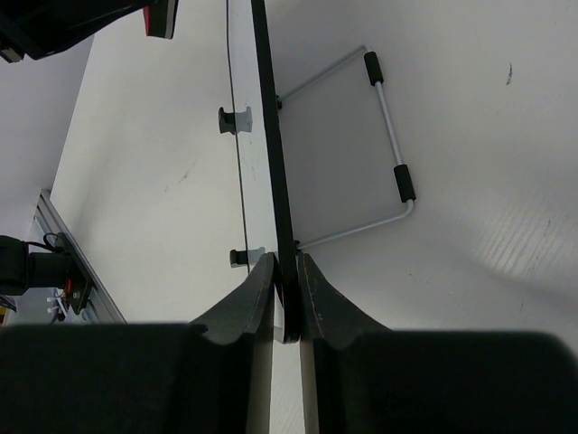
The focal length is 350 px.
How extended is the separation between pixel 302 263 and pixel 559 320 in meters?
0.160

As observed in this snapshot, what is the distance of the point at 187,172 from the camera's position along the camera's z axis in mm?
445

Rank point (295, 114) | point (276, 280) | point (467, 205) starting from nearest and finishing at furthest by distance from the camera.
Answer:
point (276, 280) → point (467, 205) → point (295, 114)

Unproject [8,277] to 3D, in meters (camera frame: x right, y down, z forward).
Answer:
(-0.441, 0.087, 0.546)

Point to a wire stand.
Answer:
[388, 117]

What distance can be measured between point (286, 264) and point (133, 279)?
447 millimetres

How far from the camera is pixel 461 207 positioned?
0.752ft

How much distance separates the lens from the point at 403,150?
26.0 cm

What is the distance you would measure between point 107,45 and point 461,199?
0.734 m

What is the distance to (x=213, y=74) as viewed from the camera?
0.434 m

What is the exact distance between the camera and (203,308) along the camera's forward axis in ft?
1.285

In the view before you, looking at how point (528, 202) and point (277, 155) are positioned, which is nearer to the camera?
point (277, 155)

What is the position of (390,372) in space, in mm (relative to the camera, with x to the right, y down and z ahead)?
(9, 14, 32)

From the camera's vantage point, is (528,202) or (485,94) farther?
(485,94)

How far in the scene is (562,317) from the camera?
7.47 inches

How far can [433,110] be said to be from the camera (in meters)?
0.249

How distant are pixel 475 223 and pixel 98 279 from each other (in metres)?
0.571

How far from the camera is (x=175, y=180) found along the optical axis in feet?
1.511
